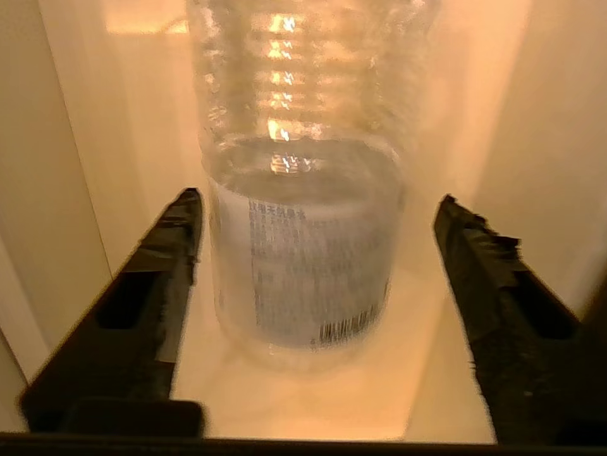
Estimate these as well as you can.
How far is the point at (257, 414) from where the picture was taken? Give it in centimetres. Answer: ~28.4cm
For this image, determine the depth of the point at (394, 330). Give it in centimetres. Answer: ~25.2cm
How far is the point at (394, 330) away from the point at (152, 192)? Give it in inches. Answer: ~6.4in
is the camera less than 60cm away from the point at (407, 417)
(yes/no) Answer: yes
